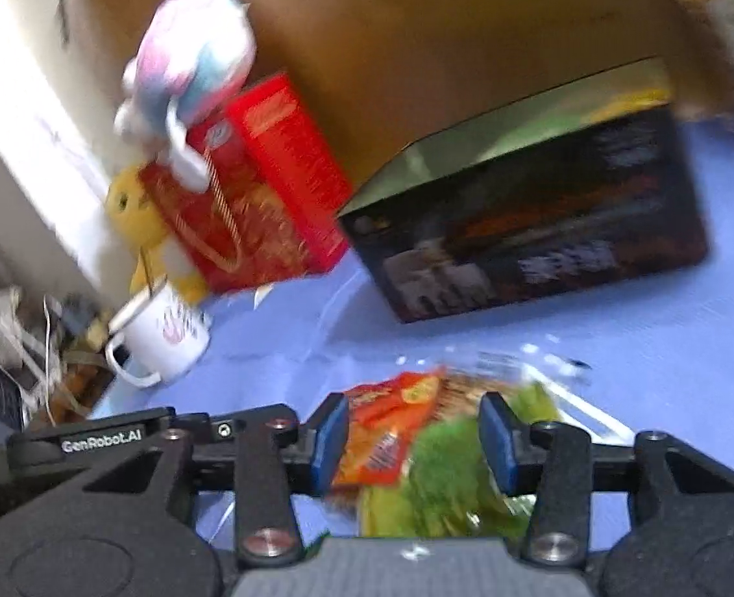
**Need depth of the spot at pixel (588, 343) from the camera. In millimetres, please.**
approx. 203 mm

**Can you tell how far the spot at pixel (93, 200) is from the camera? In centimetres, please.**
approx. 73.9 cm

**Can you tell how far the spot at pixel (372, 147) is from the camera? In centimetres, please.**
approx. 51.4 cm

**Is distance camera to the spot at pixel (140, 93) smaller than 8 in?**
no

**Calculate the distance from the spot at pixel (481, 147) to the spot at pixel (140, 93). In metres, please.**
approx. 0.328 m

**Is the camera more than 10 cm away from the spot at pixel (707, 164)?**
yes

